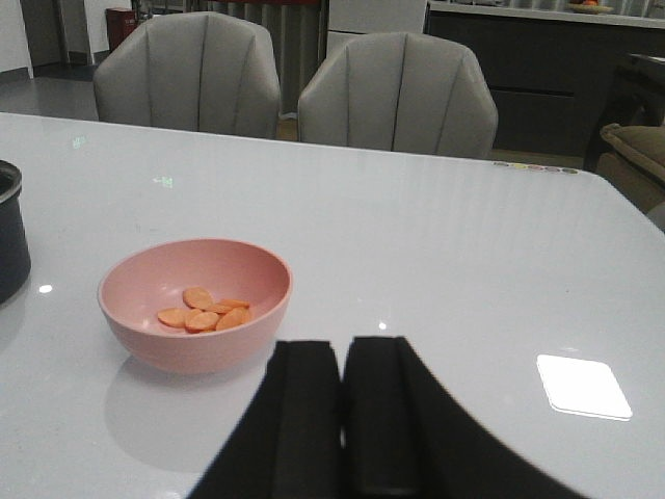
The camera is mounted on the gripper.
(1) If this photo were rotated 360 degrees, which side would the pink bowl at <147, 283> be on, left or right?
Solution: Left.
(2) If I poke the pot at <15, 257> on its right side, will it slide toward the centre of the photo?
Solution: No.
